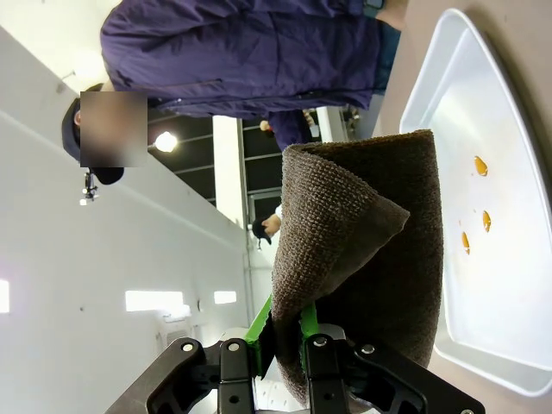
> Would you say the brown cloth at (362, 260) lies more than 6 cm from where the camera is? (yes/no)
yes
> The spot at pixel (153, 268): less than 400 cm from camera? (yes/no)
yes
> Is the spot at pixel (43, 212) nearer to the camera than the spot at pixel (220, 231), or the other way round?
the spot at pixel (43, 212)
> Work out how far the spot at pixel (495, 144) is from the camera's viewpoint. Give it in centimetres.
24.1 cm
